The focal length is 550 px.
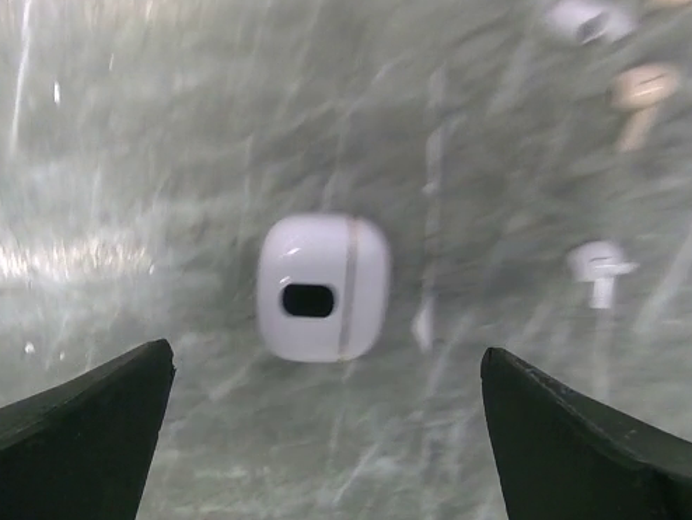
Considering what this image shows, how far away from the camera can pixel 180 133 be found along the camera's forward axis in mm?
185

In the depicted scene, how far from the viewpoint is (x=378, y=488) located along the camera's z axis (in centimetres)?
23.9

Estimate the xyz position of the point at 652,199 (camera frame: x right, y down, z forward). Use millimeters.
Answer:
(123, -24, 221)

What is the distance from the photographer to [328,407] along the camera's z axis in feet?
0.73

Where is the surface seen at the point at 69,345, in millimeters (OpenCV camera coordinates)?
(-101, 31, 198)

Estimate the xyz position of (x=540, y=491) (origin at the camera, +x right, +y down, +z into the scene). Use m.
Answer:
(0.037, 0.044, 0.101)

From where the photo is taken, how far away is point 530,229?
0.707 feet

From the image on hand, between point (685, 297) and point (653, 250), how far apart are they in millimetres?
31

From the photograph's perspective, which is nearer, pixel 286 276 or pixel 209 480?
pixel 286 276

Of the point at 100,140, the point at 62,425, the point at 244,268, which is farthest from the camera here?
the point at 244,268

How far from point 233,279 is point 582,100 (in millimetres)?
144

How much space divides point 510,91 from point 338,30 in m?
0.07

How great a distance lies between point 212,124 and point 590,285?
162 millimetres

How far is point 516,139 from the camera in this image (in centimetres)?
20.5

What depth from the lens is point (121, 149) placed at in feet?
0.60

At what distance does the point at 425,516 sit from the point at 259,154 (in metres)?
0.18

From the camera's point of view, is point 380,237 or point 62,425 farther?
point 380,237

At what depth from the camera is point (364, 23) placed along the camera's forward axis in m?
0.18

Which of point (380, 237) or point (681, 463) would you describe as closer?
point (681, 463)

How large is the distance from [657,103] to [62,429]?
0.22m

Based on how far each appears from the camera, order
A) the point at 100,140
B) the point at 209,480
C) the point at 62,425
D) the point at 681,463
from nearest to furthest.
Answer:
1. the point at 681,463
2. the point at 62,425
3. the point at 100,140
4. the point at 209,480

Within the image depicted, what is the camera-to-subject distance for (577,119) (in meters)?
0.21

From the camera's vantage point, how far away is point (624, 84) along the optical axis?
201 millimetres
